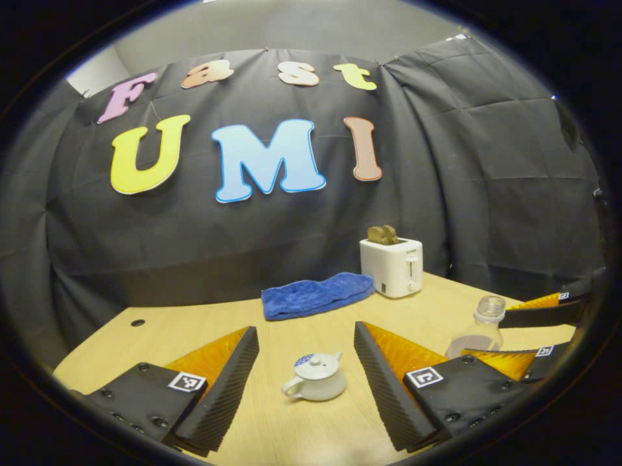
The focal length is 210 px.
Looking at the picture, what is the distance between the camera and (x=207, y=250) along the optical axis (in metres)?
0.597

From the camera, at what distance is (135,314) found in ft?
1.577

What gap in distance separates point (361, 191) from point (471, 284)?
0.671 metres

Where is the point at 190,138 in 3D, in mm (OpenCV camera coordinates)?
(-415, -389, 570)

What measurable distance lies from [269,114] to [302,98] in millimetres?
170

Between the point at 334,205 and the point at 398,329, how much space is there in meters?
0.493

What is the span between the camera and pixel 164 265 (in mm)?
552

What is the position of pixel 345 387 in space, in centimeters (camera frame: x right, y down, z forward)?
(5.4, 25.2, 21.7)

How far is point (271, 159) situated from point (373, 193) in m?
0.411

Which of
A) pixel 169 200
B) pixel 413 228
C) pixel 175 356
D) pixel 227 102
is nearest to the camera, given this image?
pixel 175 356

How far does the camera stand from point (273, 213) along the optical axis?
65.4 centimetres

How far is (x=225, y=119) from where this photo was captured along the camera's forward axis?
0.606m

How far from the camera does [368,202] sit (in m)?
0.772

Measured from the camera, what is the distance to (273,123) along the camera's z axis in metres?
0.650

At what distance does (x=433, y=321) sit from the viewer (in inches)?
14.96

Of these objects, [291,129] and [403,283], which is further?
[291,129]

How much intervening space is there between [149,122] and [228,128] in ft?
1.134

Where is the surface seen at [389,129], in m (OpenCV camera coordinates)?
(0.368, -0.551, 0.806)

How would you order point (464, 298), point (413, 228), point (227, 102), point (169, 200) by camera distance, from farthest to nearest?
1. point (413, 228)
2. point (227, 102)
3. point (169, 200)
4. point (464, 298)

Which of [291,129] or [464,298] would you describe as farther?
[291,129]

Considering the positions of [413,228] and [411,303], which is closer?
[411,303]

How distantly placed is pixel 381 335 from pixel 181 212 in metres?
0.665

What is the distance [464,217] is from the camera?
2.288 ft
